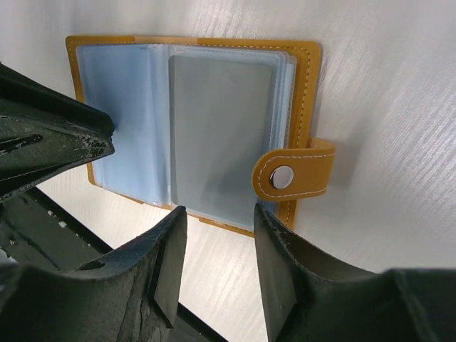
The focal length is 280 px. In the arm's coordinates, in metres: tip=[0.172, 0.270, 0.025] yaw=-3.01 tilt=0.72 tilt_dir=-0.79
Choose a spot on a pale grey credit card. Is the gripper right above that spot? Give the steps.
Pale grey credit card: at (219, 99)
Spot straight below the gripper: (228, 204)
Gap right in the image ~ -0.005 m
Gap up in the image ~ 0.057 m
Image right, in the arm's axes = (cos(yaw), sin(yaw)) = (cos(-3.01), sin(-3.01)) = (-0.991, -0.131)
Image up, in the arm's axes = (-sin(yaw), cos(yaw)) = (0.131, -0.991)
Move = gap right * image right + gap up * image up = -0.005 * (-0.991, -0.131) + 0.057 * (0.131, -0.991) = (0.012, -0.056) m
Target = tip + move = (0.172, 0.270) + (0.012, -0.056) = (0.184, 0.214) m
Length of the move = sqrt(0.012**2 + (-0.056)**2) = 0.057 m
Lined up (within 0.02 m)? 0.057 >= 0.02, so no
